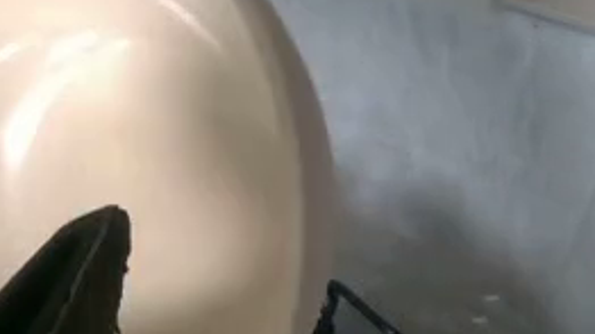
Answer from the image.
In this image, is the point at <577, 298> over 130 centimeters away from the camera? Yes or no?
no
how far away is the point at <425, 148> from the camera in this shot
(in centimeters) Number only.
69.6
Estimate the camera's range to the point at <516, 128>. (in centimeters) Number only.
66.5
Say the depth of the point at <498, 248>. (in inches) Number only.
26.2
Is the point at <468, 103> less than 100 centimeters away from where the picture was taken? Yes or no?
yes
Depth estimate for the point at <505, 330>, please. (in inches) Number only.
25.9
